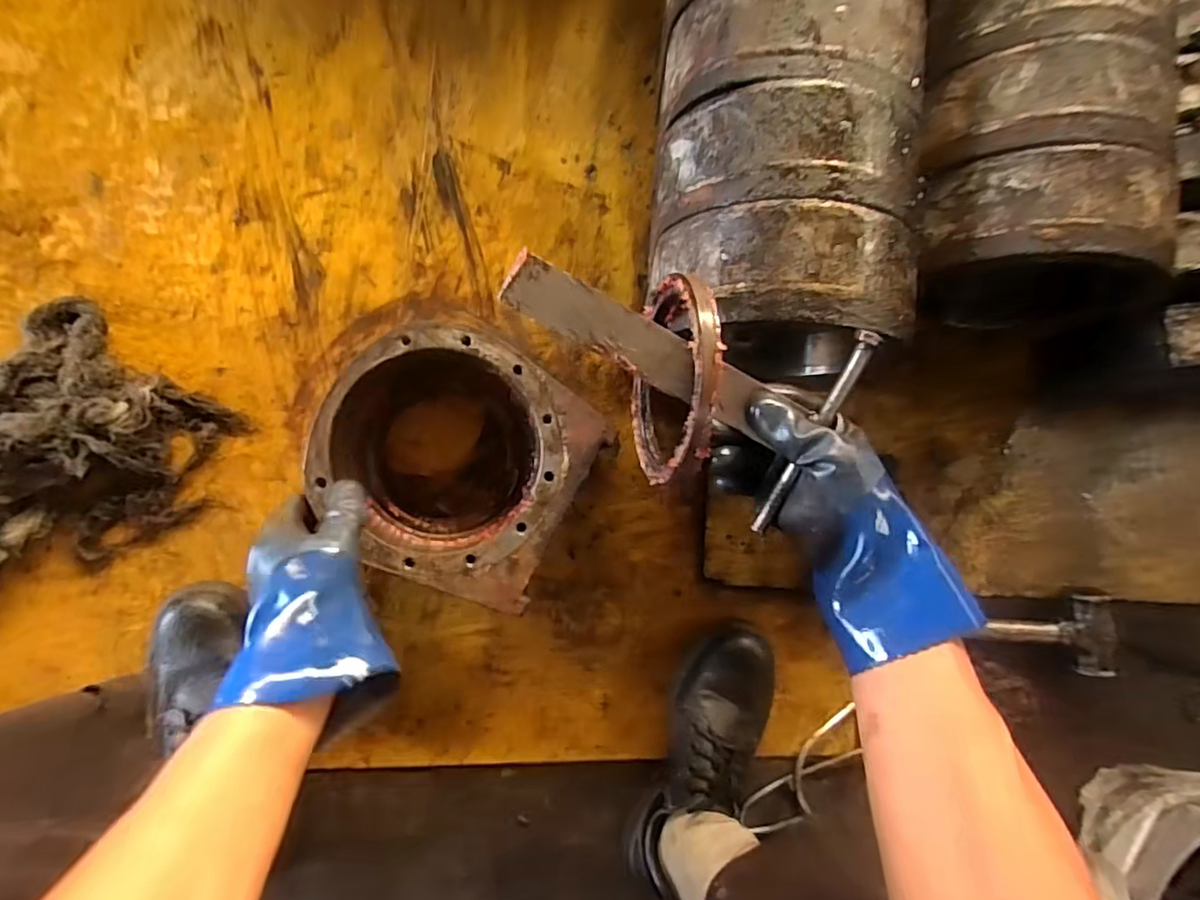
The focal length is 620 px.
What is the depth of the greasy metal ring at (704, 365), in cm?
46.1
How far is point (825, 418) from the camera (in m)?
0.413
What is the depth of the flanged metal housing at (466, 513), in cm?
59.0
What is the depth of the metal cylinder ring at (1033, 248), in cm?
58.1
